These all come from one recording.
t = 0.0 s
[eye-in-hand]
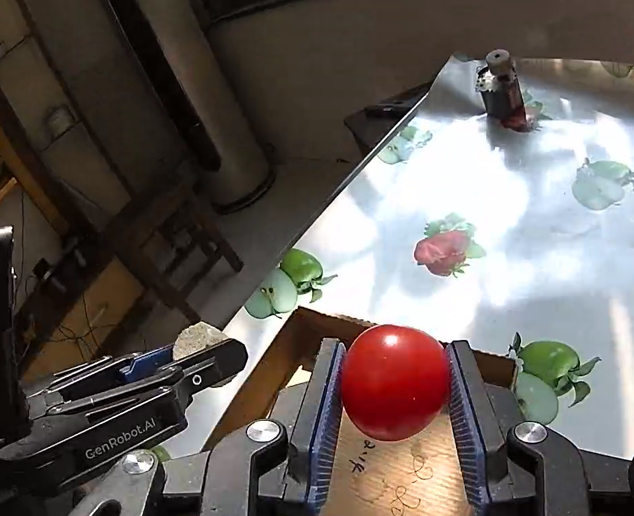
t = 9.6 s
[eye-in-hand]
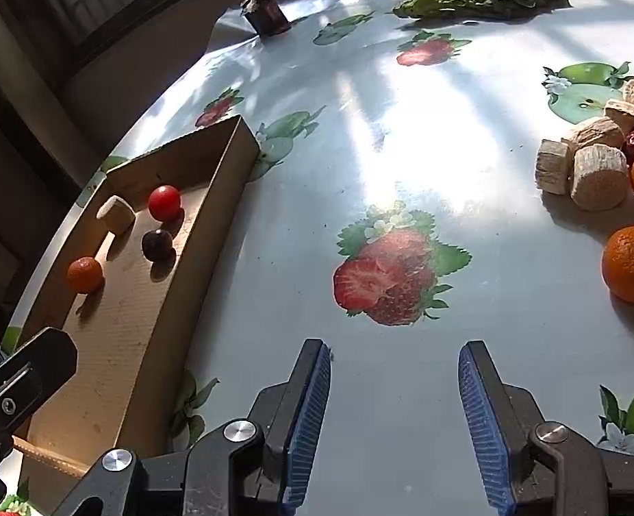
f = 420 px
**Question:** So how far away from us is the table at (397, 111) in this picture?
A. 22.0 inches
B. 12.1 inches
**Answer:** B.

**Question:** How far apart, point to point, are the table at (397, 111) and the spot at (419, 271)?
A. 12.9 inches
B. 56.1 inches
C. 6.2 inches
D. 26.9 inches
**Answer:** C.

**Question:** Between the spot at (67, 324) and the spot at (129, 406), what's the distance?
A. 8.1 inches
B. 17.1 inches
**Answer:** A.

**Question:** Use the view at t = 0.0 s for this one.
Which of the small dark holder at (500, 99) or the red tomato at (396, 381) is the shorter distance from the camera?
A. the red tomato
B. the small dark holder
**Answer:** A.

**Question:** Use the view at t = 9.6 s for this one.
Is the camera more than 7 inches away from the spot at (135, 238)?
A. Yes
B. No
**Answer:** A.

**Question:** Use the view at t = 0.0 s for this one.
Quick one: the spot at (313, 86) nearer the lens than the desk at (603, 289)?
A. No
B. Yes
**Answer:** A.

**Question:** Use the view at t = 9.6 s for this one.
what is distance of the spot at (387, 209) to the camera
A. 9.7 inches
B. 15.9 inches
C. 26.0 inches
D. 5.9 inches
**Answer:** A.

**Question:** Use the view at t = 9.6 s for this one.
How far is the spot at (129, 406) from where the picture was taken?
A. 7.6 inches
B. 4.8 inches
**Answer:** A.

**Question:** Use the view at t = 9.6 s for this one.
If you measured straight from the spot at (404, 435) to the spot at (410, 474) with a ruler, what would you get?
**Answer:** 0.7 inches

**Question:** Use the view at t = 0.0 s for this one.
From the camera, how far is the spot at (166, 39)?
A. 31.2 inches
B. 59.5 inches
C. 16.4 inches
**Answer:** B.

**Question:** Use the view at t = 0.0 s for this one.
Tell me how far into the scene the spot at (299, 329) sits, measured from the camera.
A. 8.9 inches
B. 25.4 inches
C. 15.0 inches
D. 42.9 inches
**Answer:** C.

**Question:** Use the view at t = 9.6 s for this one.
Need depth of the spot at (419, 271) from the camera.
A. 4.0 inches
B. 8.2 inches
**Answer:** B.

